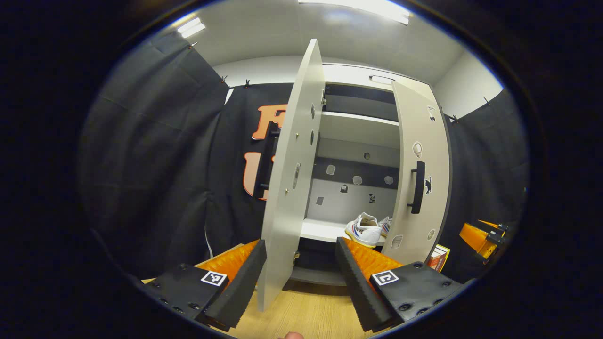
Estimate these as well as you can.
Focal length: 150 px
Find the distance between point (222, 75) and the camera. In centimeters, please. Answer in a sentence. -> Relative to the camera, point (222, 75) sits at a depth of 105.7 centimeters.
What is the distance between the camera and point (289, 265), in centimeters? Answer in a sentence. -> From the viewpoint of this photo, point (289, 265) is 35.9 centimeters away.
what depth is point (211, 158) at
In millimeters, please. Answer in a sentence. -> Point (211, 158) appears at a camera distance of 948 millimeters.
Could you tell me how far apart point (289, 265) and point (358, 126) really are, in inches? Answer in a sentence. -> A straight line from point (289, 265) to point (358, 126) would be 24.7 inches long.
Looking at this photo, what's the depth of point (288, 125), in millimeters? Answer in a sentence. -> Point (288, 125) sits 214 millimeters from the camera.
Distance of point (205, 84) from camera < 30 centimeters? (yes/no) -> No.
